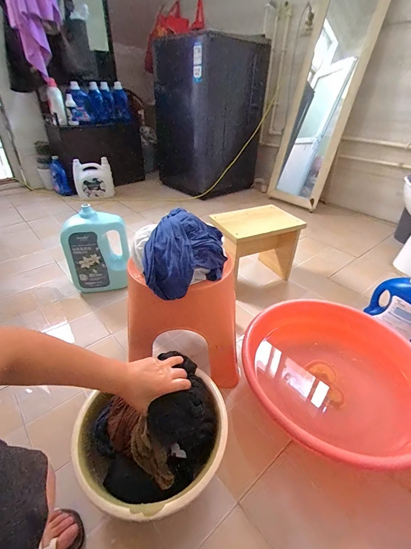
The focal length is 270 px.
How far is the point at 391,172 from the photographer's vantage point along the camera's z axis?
1.71 m

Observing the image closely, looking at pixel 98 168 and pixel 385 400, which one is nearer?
pixel 385 400

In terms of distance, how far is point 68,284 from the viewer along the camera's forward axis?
46.51 inches

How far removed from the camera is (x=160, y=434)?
0.54m

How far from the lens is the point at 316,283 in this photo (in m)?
1.31

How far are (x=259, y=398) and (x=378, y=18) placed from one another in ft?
6.69

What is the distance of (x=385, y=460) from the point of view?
1.677ft

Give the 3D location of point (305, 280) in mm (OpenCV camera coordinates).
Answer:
(476, 30, 1320)

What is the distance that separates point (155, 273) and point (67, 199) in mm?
1761

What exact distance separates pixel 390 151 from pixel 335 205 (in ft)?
1.50

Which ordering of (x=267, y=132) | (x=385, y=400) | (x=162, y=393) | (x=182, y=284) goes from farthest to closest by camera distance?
(x=267, y=132), (x=385, y=400), (x=182, y=284), (x=162, y=393)

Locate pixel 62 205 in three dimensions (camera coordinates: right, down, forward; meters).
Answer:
(-0.949, -0.455, 1.817)

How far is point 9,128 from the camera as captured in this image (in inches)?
75.86

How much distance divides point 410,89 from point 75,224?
1846 mm

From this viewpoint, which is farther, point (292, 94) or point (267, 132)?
point (267, 132)

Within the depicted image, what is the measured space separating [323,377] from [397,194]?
153.1cm

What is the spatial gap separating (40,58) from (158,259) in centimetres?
185.3

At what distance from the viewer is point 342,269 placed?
1313mm

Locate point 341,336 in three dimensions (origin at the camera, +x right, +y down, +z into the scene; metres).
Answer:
(0.401, 0.182, 0.815)

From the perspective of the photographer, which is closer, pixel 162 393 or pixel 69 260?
pixel 162 393

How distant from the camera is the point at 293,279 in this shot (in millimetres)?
1326

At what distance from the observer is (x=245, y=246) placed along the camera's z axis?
3.458 feet

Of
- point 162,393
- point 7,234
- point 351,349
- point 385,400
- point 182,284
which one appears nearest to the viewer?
point 162,393
